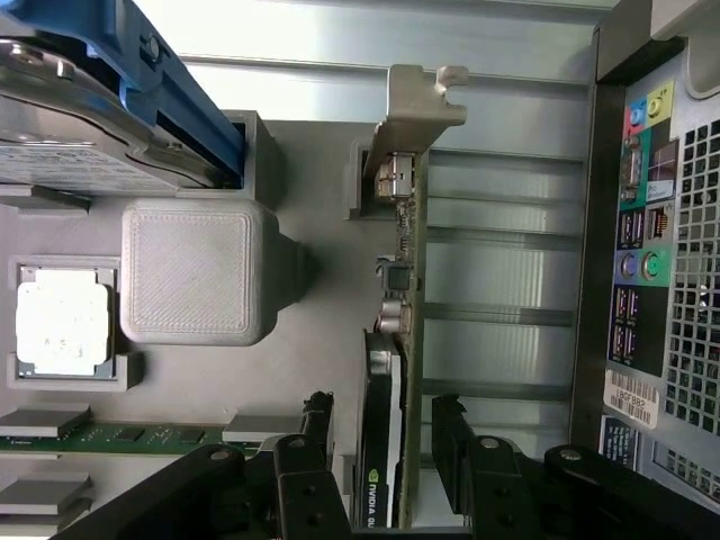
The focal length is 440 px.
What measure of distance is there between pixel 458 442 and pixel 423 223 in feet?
0.227

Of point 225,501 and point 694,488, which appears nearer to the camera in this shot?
point 225,501

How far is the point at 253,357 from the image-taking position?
22.5cm

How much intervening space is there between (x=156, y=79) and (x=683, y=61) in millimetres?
198

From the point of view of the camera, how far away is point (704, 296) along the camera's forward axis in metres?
0.159

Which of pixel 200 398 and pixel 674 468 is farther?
pixel 200 398

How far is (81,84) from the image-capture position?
8.8cm

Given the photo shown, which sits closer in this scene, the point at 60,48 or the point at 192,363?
the point at 60,48

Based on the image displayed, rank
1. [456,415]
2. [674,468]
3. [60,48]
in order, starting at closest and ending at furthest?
[60,48] < [456,415] < [674,468]

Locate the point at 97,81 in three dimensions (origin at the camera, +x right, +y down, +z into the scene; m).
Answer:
(-0.053, -0.039, 0.088)

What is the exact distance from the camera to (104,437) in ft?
0.684

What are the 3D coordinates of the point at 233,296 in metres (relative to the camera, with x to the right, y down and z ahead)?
(-0.024, 0.004, 0.083)

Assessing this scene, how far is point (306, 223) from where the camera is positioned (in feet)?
0.733

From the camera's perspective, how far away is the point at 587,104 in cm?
22.6

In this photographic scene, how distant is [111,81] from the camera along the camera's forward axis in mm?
91

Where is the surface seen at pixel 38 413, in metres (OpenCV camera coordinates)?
(-0.158, 0.068, 0.216)

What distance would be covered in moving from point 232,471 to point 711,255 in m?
0.173

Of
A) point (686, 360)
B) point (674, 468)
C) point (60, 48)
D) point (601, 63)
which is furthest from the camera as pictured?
point (601, 63)

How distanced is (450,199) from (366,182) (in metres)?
0.058

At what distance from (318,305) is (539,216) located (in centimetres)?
12.3

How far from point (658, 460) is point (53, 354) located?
0.288m

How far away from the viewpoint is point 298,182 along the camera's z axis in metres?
0.223

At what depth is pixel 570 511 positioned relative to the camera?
0.090m
